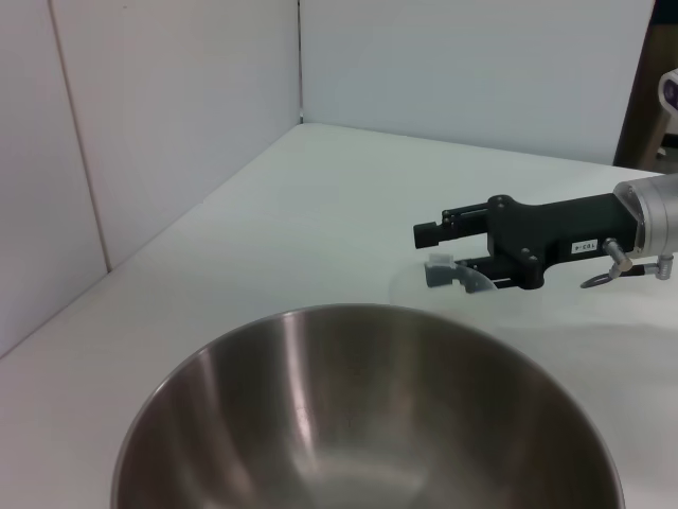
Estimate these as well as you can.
860 mm — is the bowl at (366, 415) closer than that to the camera? yes
1000 mm — is the point at (87, 119) closer than that to the camera? yes
400 mm — is the point at (140, 221) closer than that to the camera? no
200 mm — is the point at (121, 321) closer than that to the camera? no
1000 mm — is the point at (586, 308) closer than that to the camera? yes
